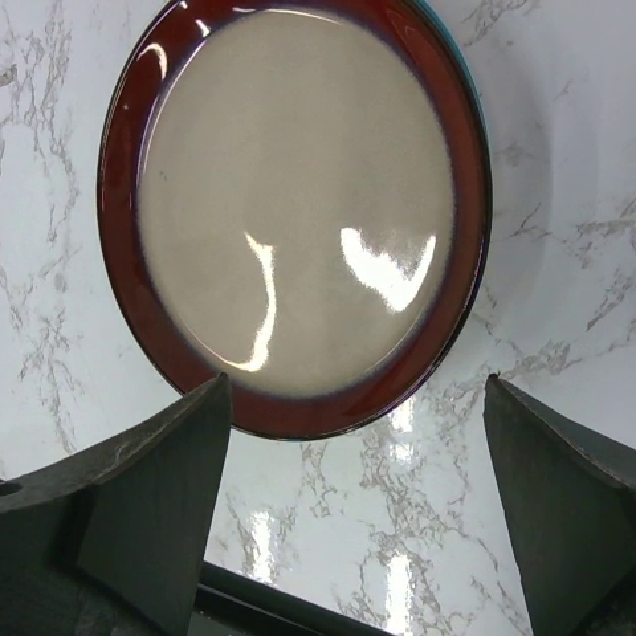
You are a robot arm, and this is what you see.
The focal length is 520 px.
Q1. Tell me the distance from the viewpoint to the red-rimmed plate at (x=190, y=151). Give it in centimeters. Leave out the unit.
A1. 24.9

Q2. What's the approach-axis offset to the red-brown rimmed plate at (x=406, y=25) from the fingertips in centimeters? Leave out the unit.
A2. 11.6

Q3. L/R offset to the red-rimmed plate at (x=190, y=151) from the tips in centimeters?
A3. left by 8.1

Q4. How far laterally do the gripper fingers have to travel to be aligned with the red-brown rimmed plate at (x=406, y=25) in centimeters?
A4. right by 1.8

